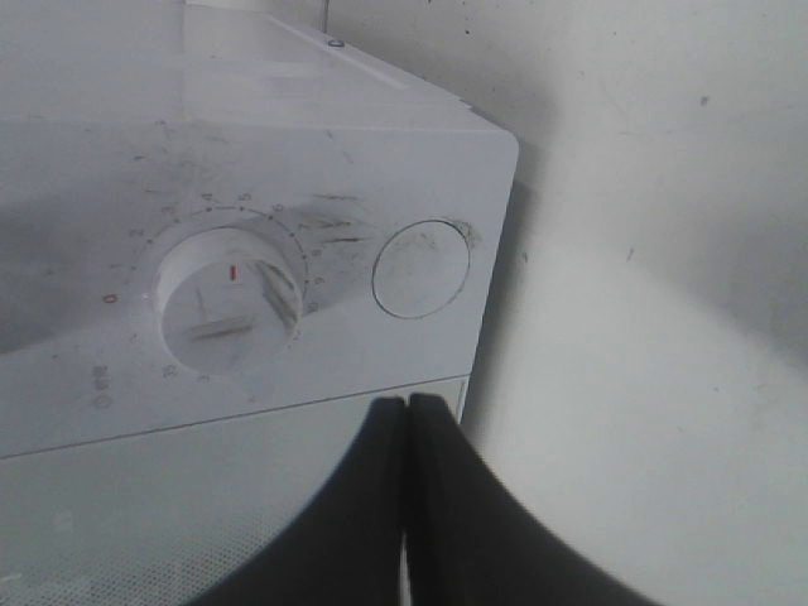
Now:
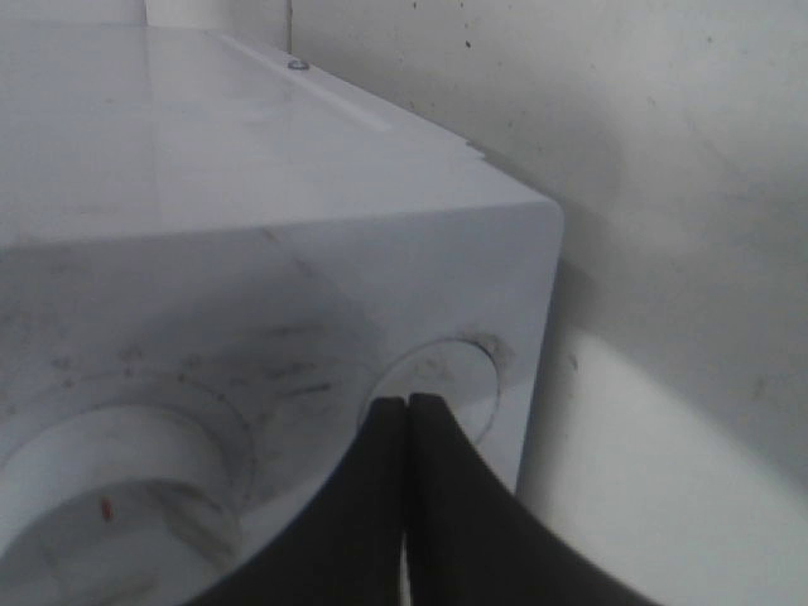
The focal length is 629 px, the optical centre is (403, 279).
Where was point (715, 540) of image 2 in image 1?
[602, 363]
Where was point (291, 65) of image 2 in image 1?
[330, 43]
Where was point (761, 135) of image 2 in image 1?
[638, 92]
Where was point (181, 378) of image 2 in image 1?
[270, 217]
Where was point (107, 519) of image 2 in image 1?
[233, 281]
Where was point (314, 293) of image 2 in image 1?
[353, 174]
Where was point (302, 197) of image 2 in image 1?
[348, 115]
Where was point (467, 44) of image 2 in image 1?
[466, 32]
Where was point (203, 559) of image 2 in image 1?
[280, 322]
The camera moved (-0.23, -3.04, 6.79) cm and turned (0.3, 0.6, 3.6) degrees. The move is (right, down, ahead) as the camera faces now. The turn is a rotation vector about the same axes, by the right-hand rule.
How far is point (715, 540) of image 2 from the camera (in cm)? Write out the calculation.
In image 1: (602, 363)
Lens distortion: small
Without the rotation = (602, 363) rotated by (-0.3, -0.6, -3.6) degrees = (600, 354)
Disparity in y = 354 - 540 = -186 px
Pixels from centre = 354 - 279 = 75 px
Depth = (focal length * move down - pixels from centre * move ahead) / disparity = (629 * (-3.04) - 75 * 6.79) / (-186) = (-1912.16 - 509.25) / (-186) = -2421.41 / (-186) = 13.0 cm
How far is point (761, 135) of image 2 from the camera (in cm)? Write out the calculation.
In image 1: (638, 92)
Lens distortion: small
Without the rotation = (638, 92) rotated by (-0.3, -0.6, -3.6) degrees = (618, 82)
Disparity in x = 618 - 761 = -143 px
Pixels from centre = 618 - 403 = 215 px
Depth = (focal length * move right - pixels from centre * move ahead) / disparity = (629 * (-0.23) - 215 * 6.79) / (-143) = (-144.67 - 1459.85) / (-143) = -1604.52 / (-143) = 11.2 cm
